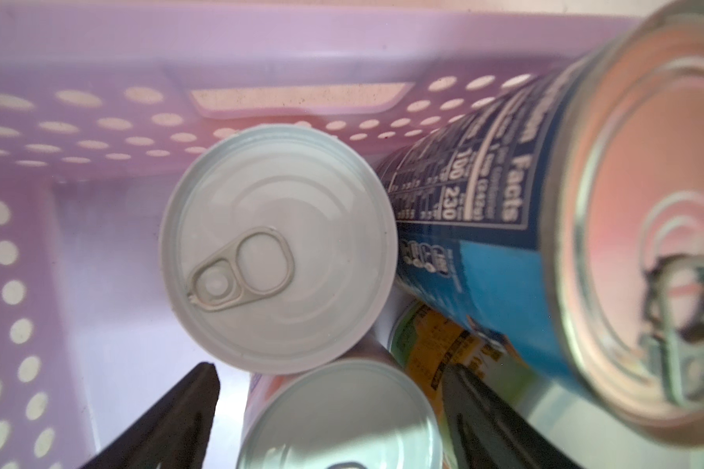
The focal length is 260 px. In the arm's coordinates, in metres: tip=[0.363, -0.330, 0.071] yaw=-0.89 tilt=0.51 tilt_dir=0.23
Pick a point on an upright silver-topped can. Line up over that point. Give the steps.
Upright silver-topped can: at (338, 417)
Where the gripper would land: (329, 378)
Gap right in the picture ≈ 0.003 m
Gap up in the picture ≈ -0.011 m
Picture right, in the arm's axes = (cos(yaw), sin(yaw)) = (cos(-0.89), sin(-0.89)) = (0.629, -0.777)
Picture up, in the arm's axes = (-sin(yaw), cos(yaw)) = (0.777, 0.629)
Move = gap right × picture right + gap up × picture up = 0.003 × (0.629, -0.777) + (-0.011) × (0.777, 0.629) = (-0.007, -0.009) m
New position = tip + move = (0.363, -0.330) + (-0.007, -0.009) = (0.356, -0.339) m
Distance to move = √((-0.007)² + (-0.009)²) = 0.011 m
Already lined up (within 0.02 m)? 0.011 < 0.02, so yes
